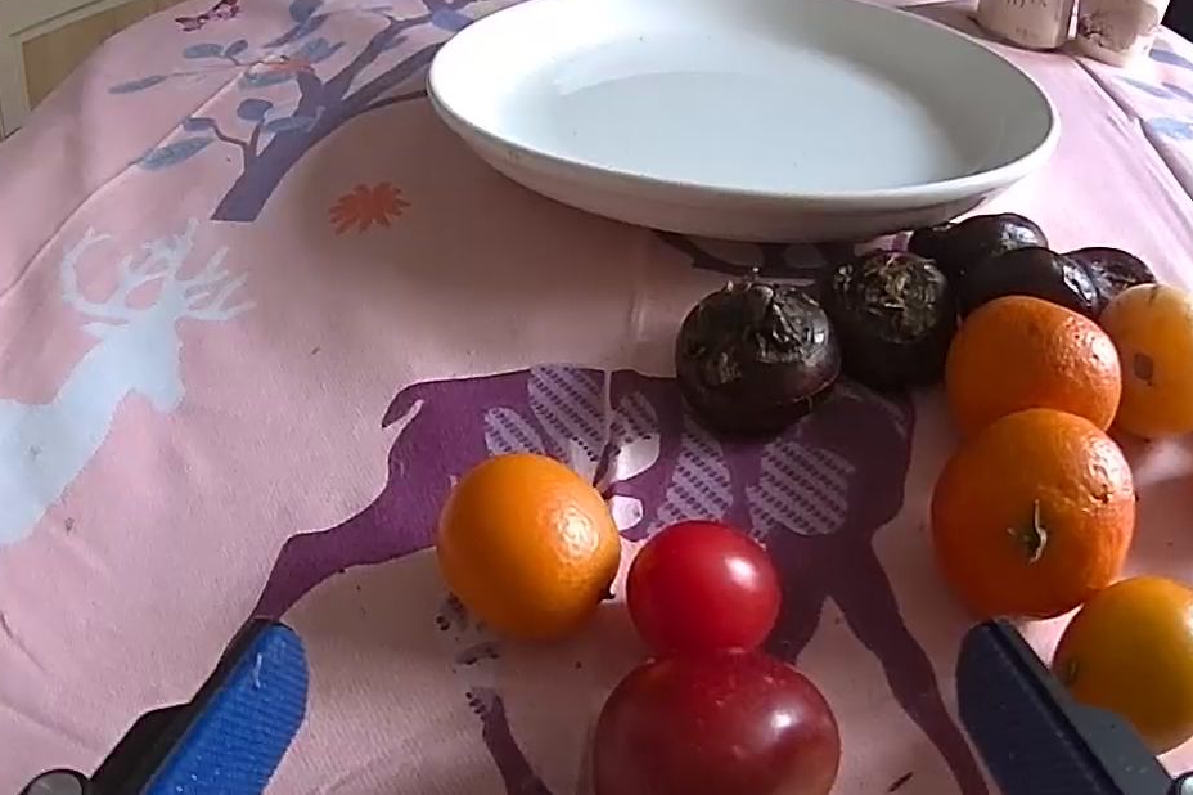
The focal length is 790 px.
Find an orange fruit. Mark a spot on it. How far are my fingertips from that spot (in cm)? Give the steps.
Where the fingertips would meet: pixel (626, 613), depth ≈ 13.1 cm
Orange fruit: pixel (527, 538), depth ≈ 14.2 cm
Ahead = object depth - fingertip depth = 14.2 - 13.1 = 1.1 cm
Right of the fingertips ≈ -1.8 cm
Down from the fingertips ≈ -1.1 cm
Distance = √(ahead² + right² + down²) = √(1.1² + (-1.8)² + (-1.1)²) = 2.4 cm
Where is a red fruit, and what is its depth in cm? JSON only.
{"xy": [714, 748], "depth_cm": 10.8}
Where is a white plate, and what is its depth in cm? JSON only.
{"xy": [685, 108], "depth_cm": 32.2}
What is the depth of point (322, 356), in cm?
22.4
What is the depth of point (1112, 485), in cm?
13.7
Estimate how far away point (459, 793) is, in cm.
13.5
